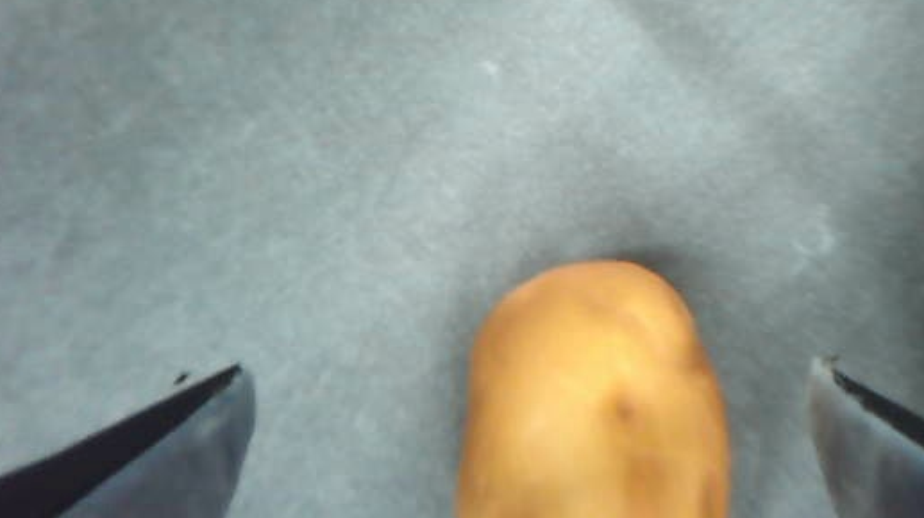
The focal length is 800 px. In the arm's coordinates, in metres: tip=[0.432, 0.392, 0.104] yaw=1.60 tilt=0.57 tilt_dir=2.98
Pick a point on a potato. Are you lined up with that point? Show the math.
Potato: at (592, 499)
Spot straight below the gripper: (520, 383)
Error right in the image ≈ 0.014 m
Error up in the image ≈ -0.022 m
Image right, in the arm's axes = (cos(yaw), sin(yaw)) = (cos(1.60), sin(1.60)) = (-0.029, 1.000)
Image up, in the arm's axes = (-sin(yaw), cos(yaw)) = (-1.000, -0.029)
Move = error right × image right + error up × image up = 0.014 × (-0.029, 1.000) + (-0.022) × (-1.000, -0.029) = (0.022, 0.015) m
New position = tip + move = (0.432, 0.392) + (0.022, 0.015) = (0.454, 0.407) m
Distance to move = √(0.022² + 0.015²) = 0.027 m
Lined up (within 0.02 m)? 0.027 ≥ 0.02, so no
